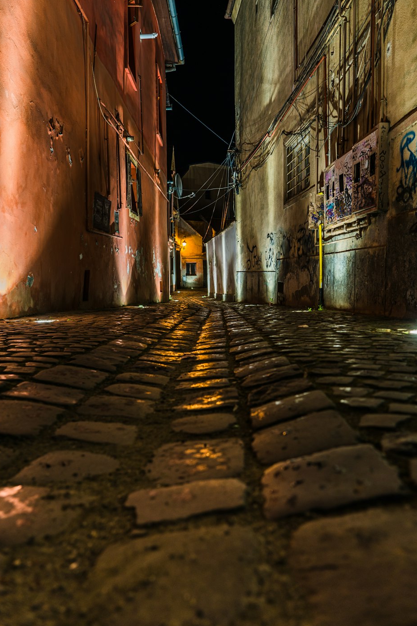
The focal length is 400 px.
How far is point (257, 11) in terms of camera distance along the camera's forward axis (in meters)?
12.8

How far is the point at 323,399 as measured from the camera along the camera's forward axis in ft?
5.41

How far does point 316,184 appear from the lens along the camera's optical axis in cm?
822

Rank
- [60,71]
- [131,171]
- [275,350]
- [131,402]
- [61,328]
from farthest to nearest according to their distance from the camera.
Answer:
1. [131,171]
2. [60,71]
3. [61,328]
4. [275,350]
5. [131,402]

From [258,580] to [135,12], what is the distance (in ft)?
41.5

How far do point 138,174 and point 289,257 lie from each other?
4.65 meters

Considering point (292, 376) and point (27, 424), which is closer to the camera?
point (27, 424)

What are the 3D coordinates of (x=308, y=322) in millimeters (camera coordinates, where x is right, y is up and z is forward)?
(1302, -119, 5171)

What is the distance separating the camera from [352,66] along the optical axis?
21.9ft

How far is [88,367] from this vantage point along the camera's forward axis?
2.43m

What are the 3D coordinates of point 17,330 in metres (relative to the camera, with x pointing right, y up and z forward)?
(-1.81, -0.17, 3.79)

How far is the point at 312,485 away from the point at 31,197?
536 centimetres

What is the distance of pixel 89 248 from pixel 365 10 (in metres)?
5.86

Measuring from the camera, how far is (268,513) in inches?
36.9

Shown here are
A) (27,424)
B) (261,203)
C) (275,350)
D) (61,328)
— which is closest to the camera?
(27,424)

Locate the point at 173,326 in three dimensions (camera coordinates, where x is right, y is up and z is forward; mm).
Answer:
(-445, -174, 5088)

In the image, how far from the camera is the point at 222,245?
64.2 feet

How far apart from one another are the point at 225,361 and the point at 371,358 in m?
0.95

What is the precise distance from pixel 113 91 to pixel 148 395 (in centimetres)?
852

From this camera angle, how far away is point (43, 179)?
5.57m

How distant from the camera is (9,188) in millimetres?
4783

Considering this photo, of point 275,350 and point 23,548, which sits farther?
point 275,350
